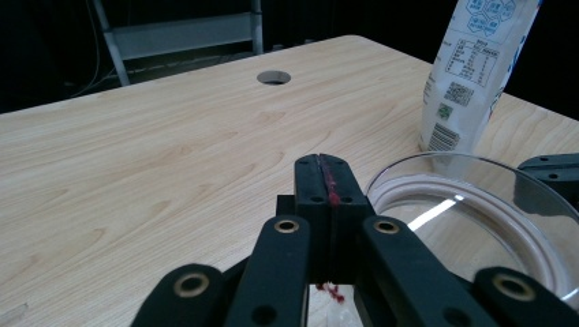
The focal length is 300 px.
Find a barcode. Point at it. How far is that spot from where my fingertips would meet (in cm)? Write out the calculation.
Where the fingertips would meet: pixel (315, 183), depth ≈ 11.4 cm
Barcode: pixel (445, 139), depth ≈ 26.4 cm
Forward = object depth - fingertip depth = 26.4 - 11.4 = 15.0 cm
Right of the fingertips ≈ 13.0 cm
Down from the fingertips ≈ -2.9 cm
Distance = √(forward² + right² + down²) = √(15.0² + 13.0² + (-2.9)²) = 20.1 cm
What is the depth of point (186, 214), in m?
0.239
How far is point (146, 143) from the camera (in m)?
0.306
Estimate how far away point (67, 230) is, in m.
0.223
